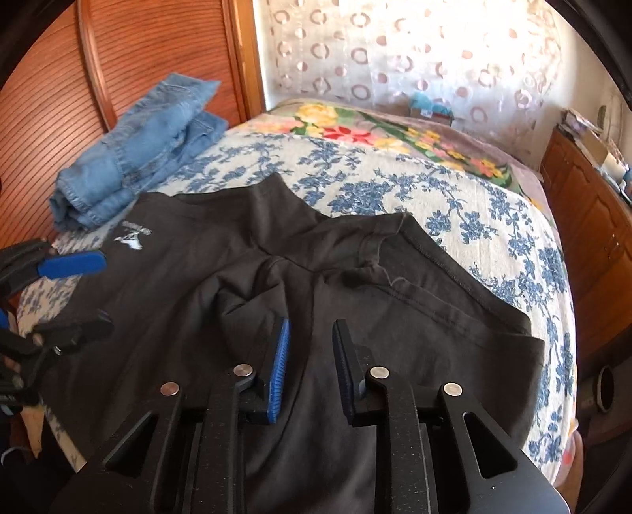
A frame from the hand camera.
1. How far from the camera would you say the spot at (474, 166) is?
770 millimeters
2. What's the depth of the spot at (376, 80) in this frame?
1407 millimeters
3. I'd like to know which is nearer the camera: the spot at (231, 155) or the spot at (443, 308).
The spot at (443, 308)
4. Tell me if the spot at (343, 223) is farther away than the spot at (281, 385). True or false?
True
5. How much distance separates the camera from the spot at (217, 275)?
154 millimeters
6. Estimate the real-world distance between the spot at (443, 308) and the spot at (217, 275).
153 millimeters
